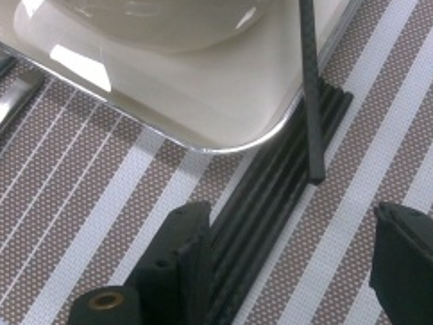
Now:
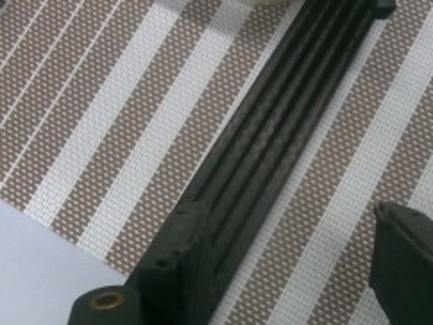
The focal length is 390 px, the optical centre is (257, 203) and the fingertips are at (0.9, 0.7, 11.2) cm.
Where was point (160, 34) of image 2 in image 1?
[137, 174]
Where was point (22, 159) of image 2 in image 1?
[17, 282]
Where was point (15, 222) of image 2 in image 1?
out of view
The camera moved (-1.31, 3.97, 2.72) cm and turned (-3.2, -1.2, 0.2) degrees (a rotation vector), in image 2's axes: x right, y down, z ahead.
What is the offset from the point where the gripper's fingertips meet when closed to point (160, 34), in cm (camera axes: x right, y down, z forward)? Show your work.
Match in image 1: (137, 174)
Lens distortion: small
With the camera's turn undone = (137, 174) rotated by (3.2, 1.2, -0.2) degrees = (145, 153)
Shift in y = 153 − 34 = 119 px
Pixels from centre = 153 − 203 = -50 px
Depth = (focal length × move down − pixels from centre × move ahead) / shift = (390 × 3.97 − (-50) × 2.72) / 119 = (1548.3 − (-136)) / 119 = 1684.3 / 119 = 14.2 cm
Right of the camera = (x − centre x) × depth / focal length = (160 − 257) × 14.2 / 390 = -3.5 cm
Down from the camera = (y − centre y) × depth / focal length = (34 − 203) × 14.2 / 390 = -6.2 cm
Offset = (right, down, depth) − fingertips = (-3.5, -6.2, 14.2) − (0.9, 0.7, 11.2) = (-4.4, -6.9, 3.0) cm
Between the fingers? no
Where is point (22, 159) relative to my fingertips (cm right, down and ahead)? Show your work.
Match in image 1: (17, 282)
Lens distortion: small
With the camera's turn undone = (17, 282) rotated by (3.2, 1.2, -0.2) degrees = (31, 260)
Shift in y = 260 − 159 = 101 px
Pixels from centre = 260 − 203 = 57 px
Depth = (focal length × move down − pixels from centre × move ahead) / shift = (390 × 3.97 − 57 × 2.72) / 101 = (1548.3 − 155.04) / 101 = 1393.26 / 101 = 13.8 cm
Right of the camera = (x − centre x) × depth / focal length = (22 − 257) × 13.8 / 390 = -8.3 cm
Down from the camera = (y − centre y) × depth / focal length = (159 − 203) × 13.8 / 390 = -1.6 cm
Offset = (right, down, depth) − fingertips = (-8.3, -1.6, 13.8) − (0.9, 0.7, 11.2) = (-9.2, -2.3, 2.6) cm
Between the fingers? no
